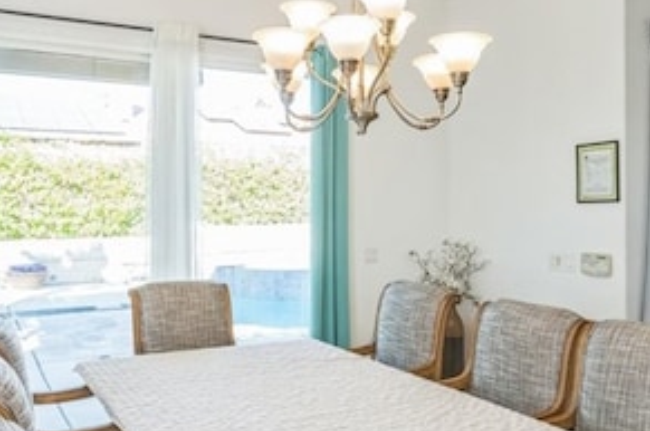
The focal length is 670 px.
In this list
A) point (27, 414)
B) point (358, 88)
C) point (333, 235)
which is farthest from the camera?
point (333, 235)

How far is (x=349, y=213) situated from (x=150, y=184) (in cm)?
136

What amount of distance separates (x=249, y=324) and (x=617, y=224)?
90.0 inches

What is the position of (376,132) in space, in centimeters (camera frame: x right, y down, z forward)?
(35, -57, 465)

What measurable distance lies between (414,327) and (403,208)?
1.81 meters

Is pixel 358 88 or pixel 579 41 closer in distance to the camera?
pixel 358 88

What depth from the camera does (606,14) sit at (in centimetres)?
391

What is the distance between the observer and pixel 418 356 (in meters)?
2.99

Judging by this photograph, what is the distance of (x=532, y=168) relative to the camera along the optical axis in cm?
436

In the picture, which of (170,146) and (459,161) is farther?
(459,161)

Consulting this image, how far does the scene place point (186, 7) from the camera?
13.0 ft

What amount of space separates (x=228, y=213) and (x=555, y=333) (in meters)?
2.27

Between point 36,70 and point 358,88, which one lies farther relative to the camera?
point 36,70

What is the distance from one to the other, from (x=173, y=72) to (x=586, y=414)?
277cm

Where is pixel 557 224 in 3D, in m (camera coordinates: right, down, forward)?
(1.43, 0.05, 4.22)

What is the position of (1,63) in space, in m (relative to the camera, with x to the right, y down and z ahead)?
(-1.74, -0.81, 3.53)

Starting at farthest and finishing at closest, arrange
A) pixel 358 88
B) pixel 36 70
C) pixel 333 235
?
pixel 333 235
pixel 36 70
pixel 358 88

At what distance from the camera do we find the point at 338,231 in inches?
172

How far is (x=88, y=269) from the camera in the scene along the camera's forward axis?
3773 millimetres

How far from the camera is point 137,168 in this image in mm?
3871

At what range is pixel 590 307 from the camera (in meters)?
4.02

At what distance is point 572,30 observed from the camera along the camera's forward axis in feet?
13.5

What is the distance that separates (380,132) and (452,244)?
0.95 metres
